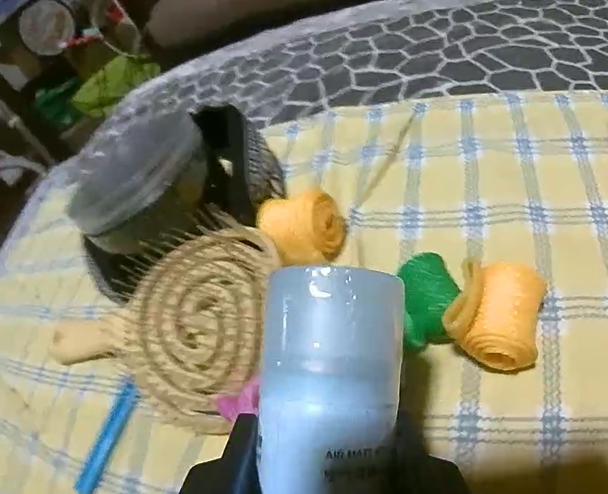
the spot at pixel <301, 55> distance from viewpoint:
363 millimeters
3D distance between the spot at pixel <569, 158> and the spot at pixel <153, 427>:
229 millimeters
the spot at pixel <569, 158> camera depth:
182 millimeters
